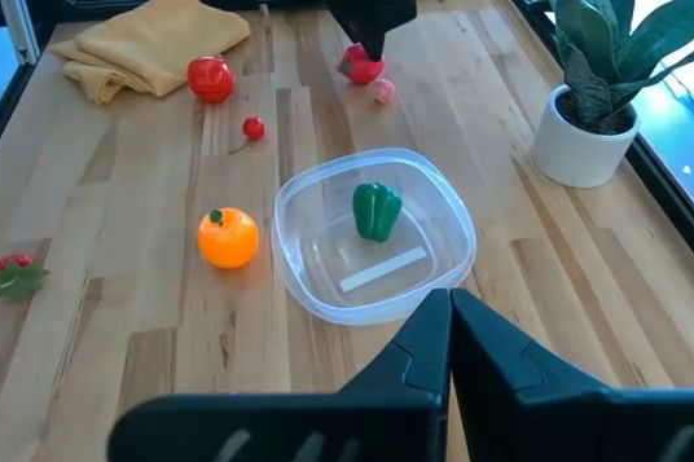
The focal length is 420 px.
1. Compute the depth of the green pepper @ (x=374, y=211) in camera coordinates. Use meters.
About 0.399 m
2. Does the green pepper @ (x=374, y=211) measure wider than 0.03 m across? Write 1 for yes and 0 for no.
1
